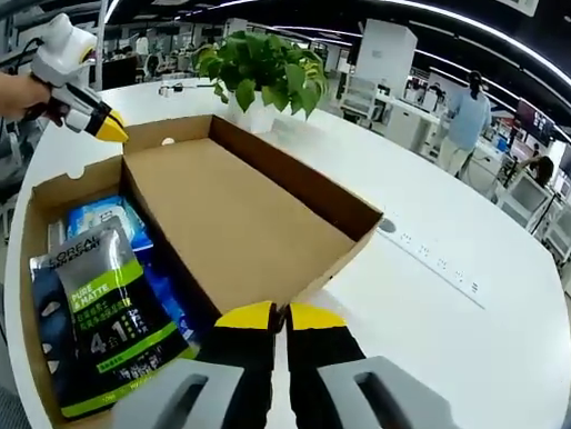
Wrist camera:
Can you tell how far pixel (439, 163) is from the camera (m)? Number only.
2.20
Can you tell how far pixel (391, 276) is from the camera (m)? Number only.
0.30
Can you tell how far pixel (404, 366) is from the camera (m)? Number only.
0.20
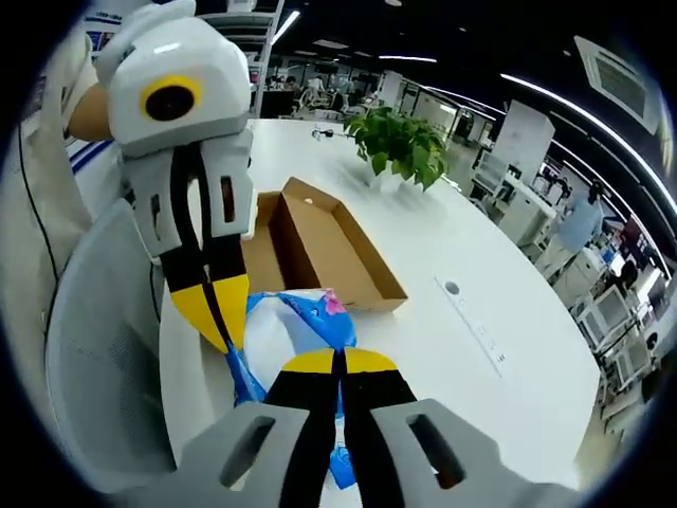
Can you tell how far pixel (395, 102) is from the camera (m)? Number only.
5.53
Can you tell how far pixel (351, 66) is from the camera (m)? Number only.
4.90
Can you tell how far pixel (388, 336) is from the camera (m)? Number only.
0.35
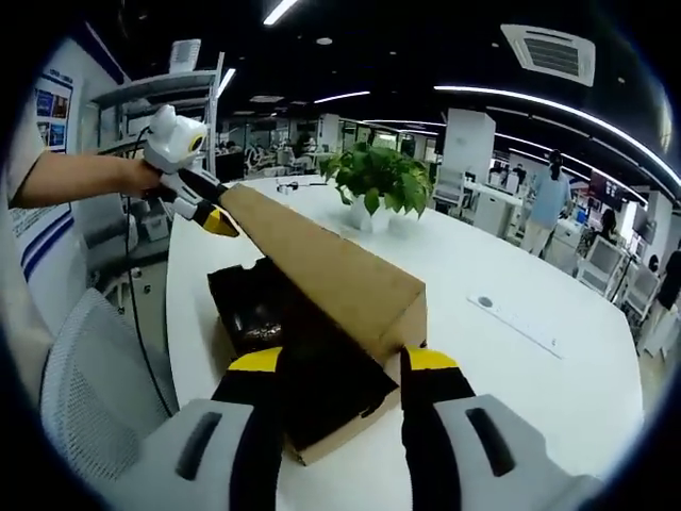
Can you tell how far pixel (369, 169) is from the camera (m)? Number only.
0.61
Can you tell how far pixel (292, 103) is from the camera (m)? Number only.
5.40
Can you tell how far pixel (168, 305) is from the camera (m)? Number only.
0.35
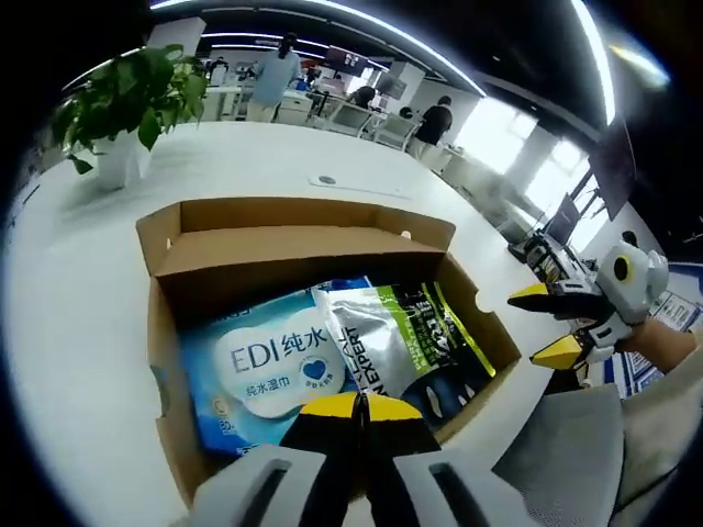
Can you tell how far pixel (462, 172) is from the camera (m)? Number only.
4.01
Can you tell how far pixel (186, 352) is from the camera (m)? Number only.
0.13
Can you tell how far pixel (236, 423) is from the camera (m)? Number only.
0.13
